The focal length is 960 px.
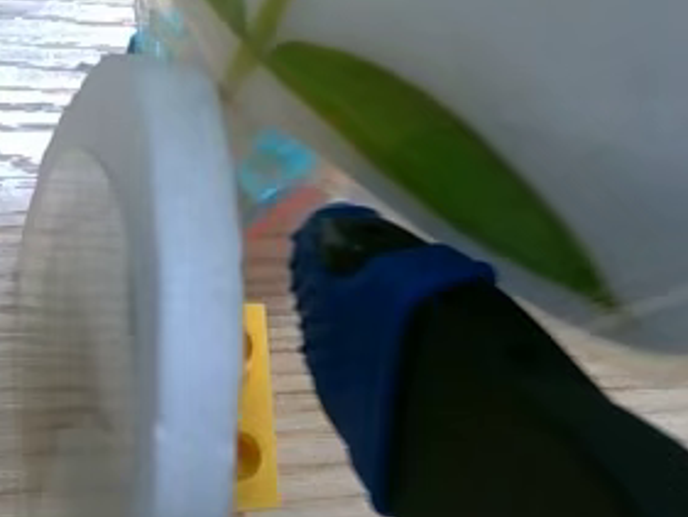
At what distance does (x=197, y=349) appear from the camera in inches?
3.24

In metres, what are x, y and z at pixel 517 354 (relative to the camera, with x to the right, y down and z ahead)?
(0.017, 0.010, 0.102)

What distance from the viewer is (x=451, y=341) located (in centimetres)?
10.8

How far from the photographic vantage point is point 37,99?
17.0 cm

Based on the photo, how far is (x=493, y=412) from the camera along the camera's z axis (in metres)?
0.10

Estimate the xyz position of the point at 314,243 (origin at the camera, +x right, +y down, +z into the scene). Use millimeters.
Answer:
(-4, -2, 133)

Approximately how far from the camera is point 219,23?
0.305ft

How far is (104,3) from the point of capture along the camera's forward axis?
18.0cm

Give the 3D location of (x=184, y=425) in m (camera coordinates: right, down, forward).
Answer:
(-0.014, 0.014, 0.082)

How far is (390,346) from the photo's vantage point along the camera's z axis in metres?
0.12

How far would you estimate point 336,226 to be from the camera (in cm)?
13.1

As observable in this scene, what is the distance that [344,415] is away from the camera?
13.3 centimetres
